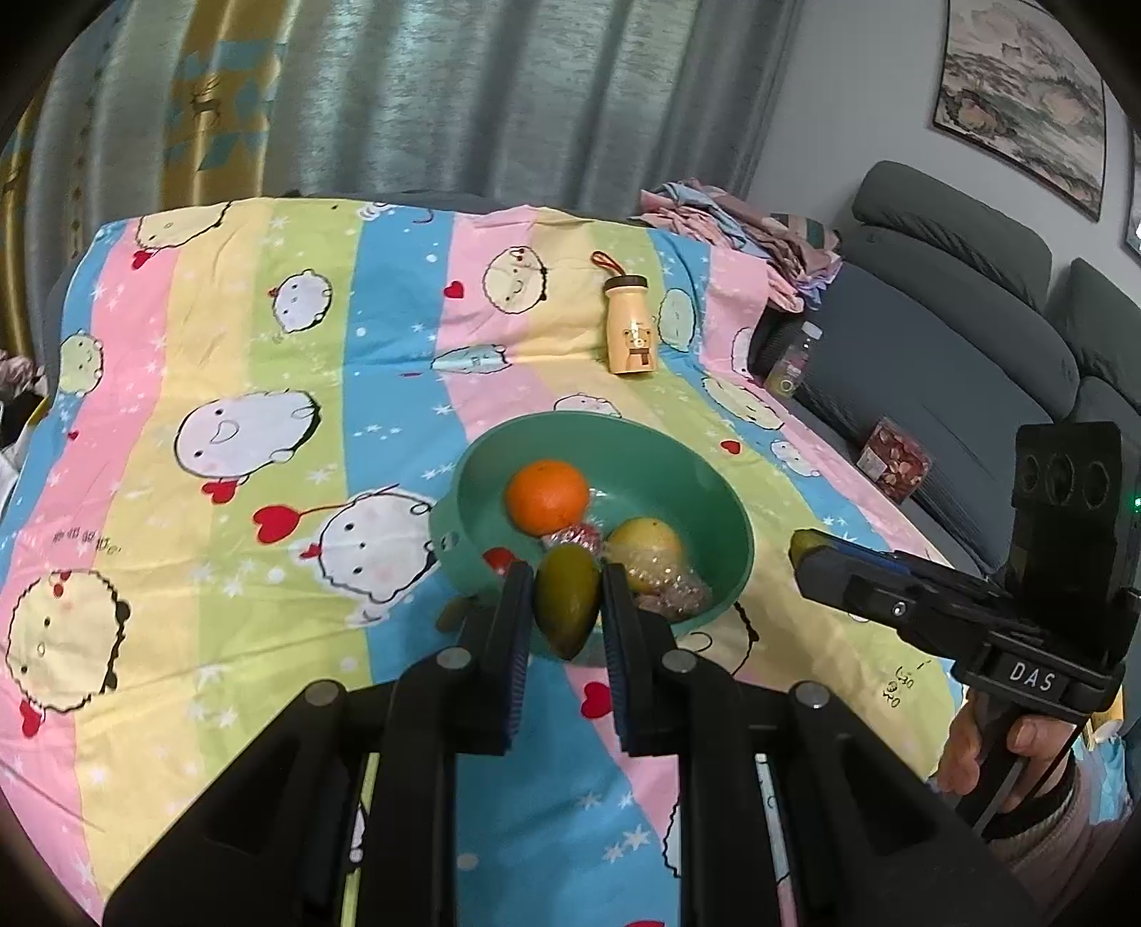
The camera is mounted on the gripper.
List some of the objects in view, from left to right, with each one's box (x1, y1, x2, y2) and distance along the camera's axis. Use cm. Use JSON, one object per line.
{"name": "green plastic bowl", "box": [430, 411, 754, 636], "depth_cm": 37.7}
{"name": "red fruit", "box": [483, 547, 518, 578], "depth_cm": 28.9}
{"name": "orange fruit", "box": [504, 460, 589, 537], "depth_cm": 32.2}
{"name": "clear plastic wrapped snack", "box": [541, 519, 603, 559], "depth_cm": 32.1}
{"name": "yellow bottle", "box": [603, 275, 658, 375], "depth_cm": 57.5}
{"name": "pile of clothes", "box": [636, 179, 841, 312], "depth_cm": 69.0}
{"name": "clear plastic bottle", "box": [764, 322, 822, 398], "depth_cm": 76.4}
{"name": "red snack package", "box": [856, 418, 931, 503], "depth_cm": 58.6}

